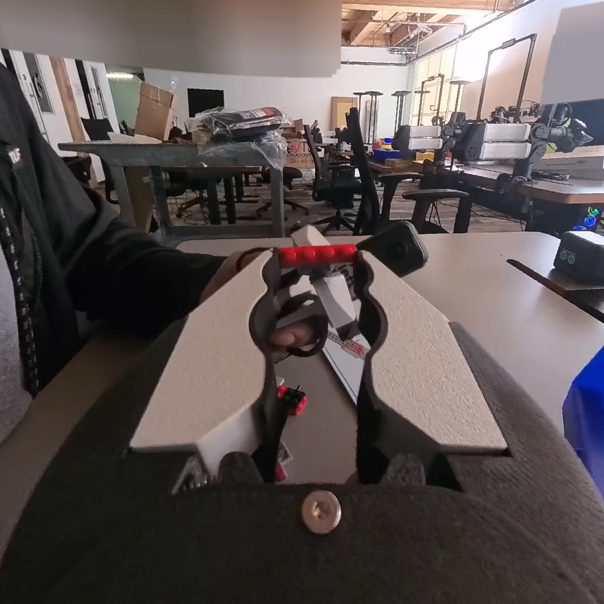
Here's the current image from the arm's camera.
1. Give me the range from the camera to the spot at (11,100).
About 11.8 inches.
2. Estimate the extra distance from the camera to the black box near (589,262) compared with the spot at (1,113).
About 6.2 inches.
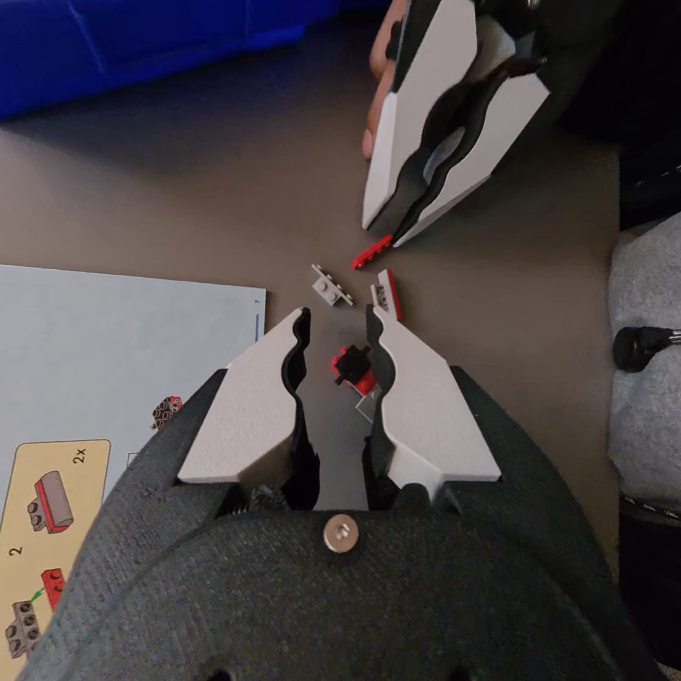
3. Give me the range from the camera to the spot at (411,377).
About 3.5 inches.
